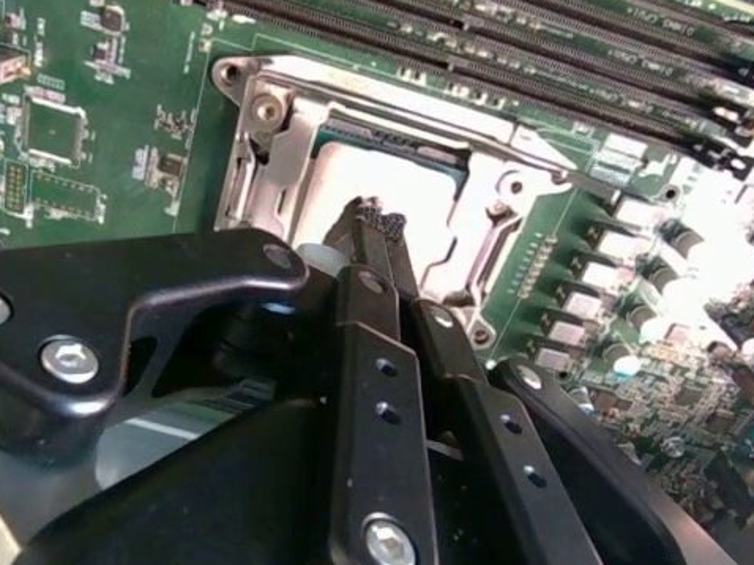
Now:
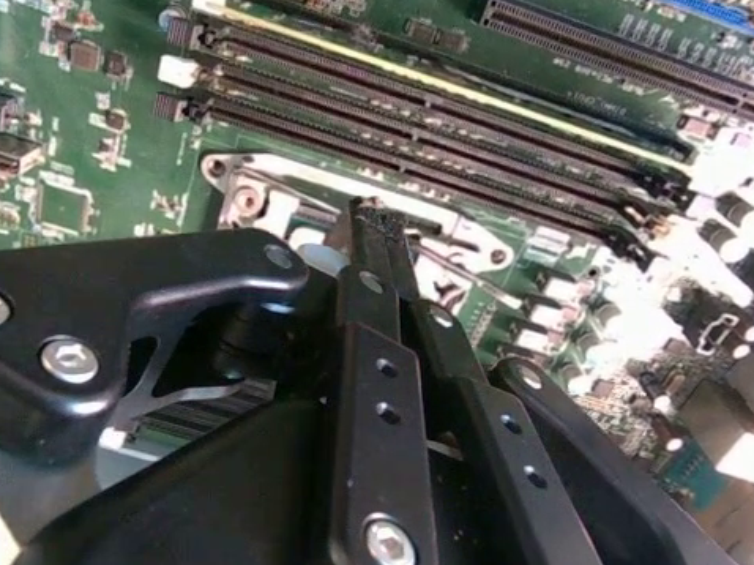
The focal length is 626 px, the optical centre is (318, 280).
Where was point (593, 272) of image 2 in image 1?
[671, 193]
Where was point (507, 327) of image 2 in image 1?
[568, 263]
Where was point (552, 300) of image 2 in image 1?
[623, 227]
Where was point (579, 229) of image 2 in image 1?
[658, 136]
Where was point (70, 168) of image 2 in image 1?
[60, 81]
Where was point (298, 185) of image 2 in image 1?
[328, 91]
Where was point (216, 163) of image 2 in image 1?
[230, 69]
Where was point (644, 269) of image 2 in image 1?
[741, 177]
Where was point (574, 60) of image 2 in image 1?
out of view
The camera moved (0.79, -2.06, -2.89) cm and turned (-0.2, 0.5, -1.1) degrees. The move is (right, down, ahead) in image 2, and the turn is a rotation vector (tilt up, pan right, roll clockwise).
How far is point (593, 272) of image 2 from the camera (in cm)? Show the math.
Same point in image 1: (671, 193)
Lens distortion: small
With the camera's turn undone = (671, 193) rotated by (0.2, -0.5, 1.1) degrees = (666, 198)
Parallax in y = 198 - 272 = -74 px
Pixels from centre = 198 - 280 = -82 px
Depth = (focal length * move down - pixels from centre * move ahead) / parallax = (626 * (-2.06) - (-82) * (-2.89)) / (-74) = (-1289.56 - 236.98) / (-74) = -1526.54 / (-74) = 20.6 cm
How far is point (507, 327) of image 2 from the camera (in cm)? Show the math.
Same point in image 1: (568, 263)
Lens distortion: small
With the camera's turn undone = (568, 263) rotated by (0.2, -0.5, 1.1) degrees = (562, 266)
Parallax in y = 266 - 327 = -61 px
Pixels from centre = 266 - 280 = -14 px
Depth = (focal length * move down - pixels from centre * move ahead) / parallax = (626 * (-2.06) - (-14) * (-2.89)) / (-61) = (-1289.56 - 40.46) / (-61) = -1330.02 / (-61) = 21.8 cm
